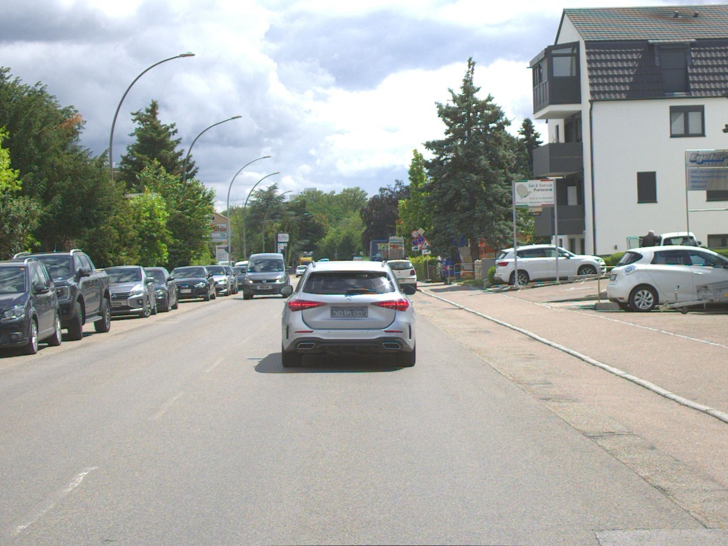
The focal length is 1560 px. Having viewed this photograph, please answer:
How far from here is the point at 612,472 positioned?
10.7 metres

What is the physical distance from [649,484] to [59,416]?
22.5 feet

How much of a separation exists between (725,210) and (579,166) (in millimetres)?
6828

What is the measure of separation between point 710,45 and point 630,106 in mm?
4689

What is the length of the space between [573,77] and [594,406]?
5596 cm

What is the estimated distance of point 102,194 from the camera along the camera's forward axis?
48.6 metres

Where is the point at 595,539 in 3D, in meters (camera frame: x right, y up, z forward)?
(1.22, -1.40, 8.20)

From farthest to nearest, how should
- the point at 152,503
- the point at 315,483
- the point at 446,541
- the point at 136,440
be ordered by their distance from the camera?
the point at 136,440 → the point at 315,483 → the point at 152,503 → the point at 446,541

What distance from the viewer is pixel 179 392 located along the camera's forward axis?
17268 millimetres

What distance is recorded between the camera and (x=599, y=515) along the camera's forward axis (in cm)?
880

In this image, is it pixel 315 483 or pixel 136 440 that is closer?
pixel 315 483

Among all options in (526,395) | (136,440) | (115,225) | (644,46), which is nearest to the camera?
(136,440)

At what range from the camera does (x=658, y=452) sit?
11.8 meters

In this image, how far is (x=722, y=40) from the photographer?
68006 millimetres

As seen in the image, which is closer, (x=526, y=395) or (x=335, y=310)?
(x=526, y=395)

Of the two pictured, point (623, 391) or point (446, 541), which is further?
point (623, 391)

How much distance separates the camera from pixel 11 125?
42.8 metres

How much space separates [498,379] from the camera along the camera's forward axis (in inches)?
736

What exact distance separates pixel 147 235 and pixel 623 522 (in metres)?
55.8

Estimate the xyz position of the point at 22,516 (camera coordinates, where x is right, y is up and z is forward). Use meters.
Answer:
(-2.00, -1.41, 9.14)

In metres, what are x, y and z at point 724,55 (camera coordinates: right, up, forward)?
(15.73, 9.43, 67.76)

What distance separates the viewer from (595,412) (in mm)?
14766

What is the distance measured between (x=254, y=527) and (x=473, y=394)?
827 centimetres
